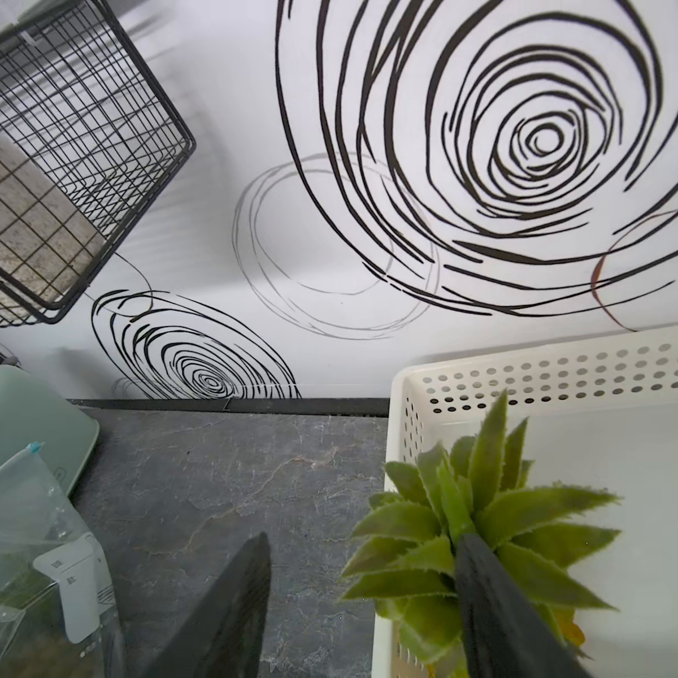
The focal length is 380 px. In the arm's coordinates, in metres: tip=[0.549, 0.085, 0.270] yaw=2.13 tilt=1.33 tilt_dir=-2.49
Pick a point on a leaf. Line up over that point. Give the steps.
Leaf: at (522, 509)
Going straight down, the gripper lands at: (435, 631)
Offset right in the picture ≈ 0.041 m
Offset up in the picture ≈ 0.024 m
Picture right, in the arm's axes = (cos(yaw), sin(yaw)) = (cos(2.13), sin(2.13)) = (-0.531, 0.848)
Picture up, in the arm's axes = (-sin(yaw), cos(yaw)) = (-0.848, -0.531)
Move = offset right × picture right + offset up × picture up = 0.041 × (-0.531, 0.848) + 0.024 × (-0.848, -0.531) = (-0.042, 0.022) m
Goal = tip + move = (0.549, 0.085) + (-0.042, 0.022) = (0.507, 0.107) m
Distance to move = √((-0.042)² + 0.022²) = 0.047 m
Lined up before the move (within 0.02 m)? 0.047 ≥ 0.02, so no
